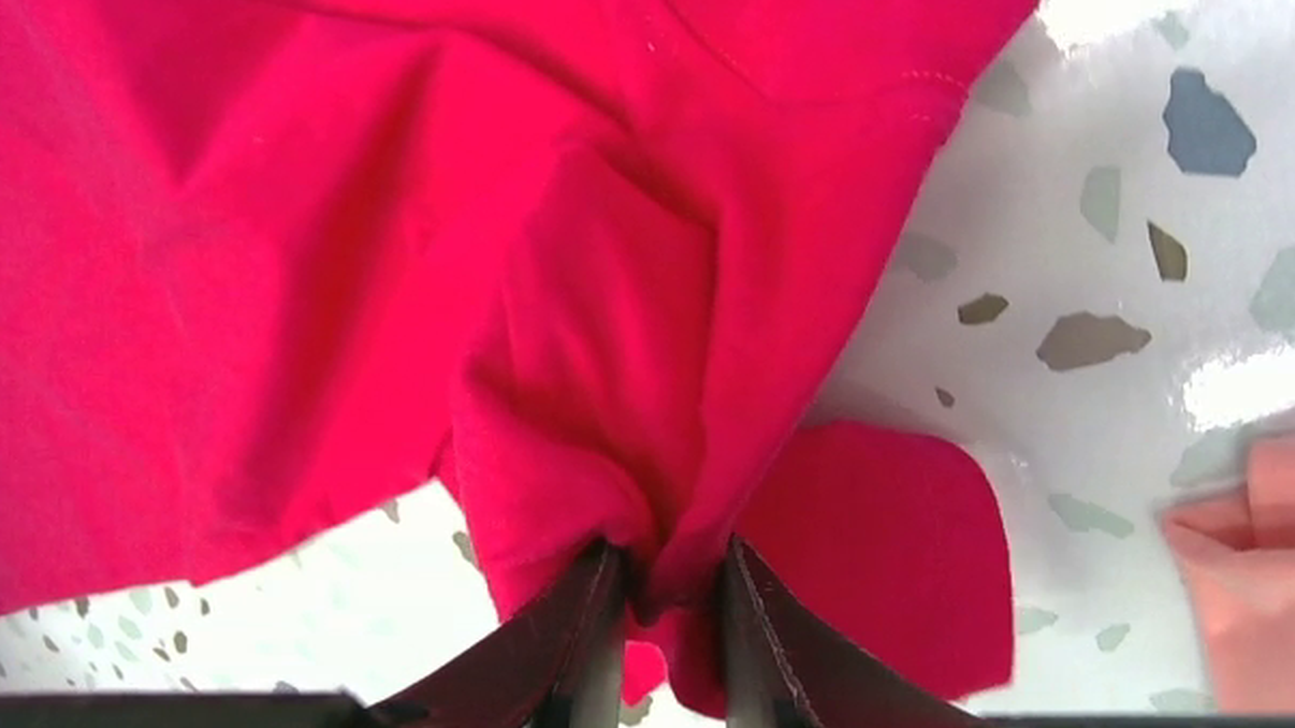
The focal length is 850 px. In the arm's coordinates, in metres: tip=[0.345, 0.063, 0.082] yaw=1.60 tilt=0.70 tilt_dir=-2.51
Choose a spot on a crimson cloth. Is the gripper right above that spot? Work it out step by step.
Crimson cloth: pixel (617, 400)
Where the gripper would land: (668, 557)
Offset right in the picture ≈ -0.017 m
Offset up in the picture ≈ 0.024 m
Picture right, in the arm's axes = (cos(yaw), sin(yaw)) = (cos(1.60), sin(1.60)) = (-0.029, 1.000)
Picture up, in the arm's axes = (-sin(yaw), cos(yaw)) = (-1.000, -0.029)
Move = offset right * picture right + offset up * picture up = -0.017 * (-0.029, 1.000) + 0.024 * (-1.000, -0.029) = (-0.024, -0.018) m
Target = tip + move = (0.345, 0.063) + (-0.024, -0.018) = (0.321, 0.045) m
Distance to move = sqrt((-0.024)^2 + (-0.018)^2) = 0.030 m
Lined up (within 0.02 m)? 0.030 >= 0.02, so no
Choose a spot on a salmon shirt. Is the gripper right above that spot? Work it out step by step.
Salmon shirt: pixel (1274, 570)
Where the gripper would land: (668, 557)
Offset right in the picture ≈ 0.099 m
Offset up in the picture ≈ -0.005 m
Picture right, in the arm's axes = (cos(yaw), sin(yaw)) = (cos(1.60), sin(1.60)) = (-0.029, 1.000)
Picture up, in the arm's axes = (-sin(yaw), cos(yaw)) = (-1.000, -0.029)
Move = offset right * picture right + offset up * picture up = 0.099 * (-0.029, 1.000) + (-0.005) * (-1.000, -0.029) = (0.002, 0.099) m
Target = tip + move = (0.345, 0.063) + (0.002, 0.099) = (0.347, 0.162) m
Distance to move = sqrt(0.002^2 + 0.099^2) = 0.099 m
Lined up (within 0.02 m)? 0.099 >= 0.02, so no
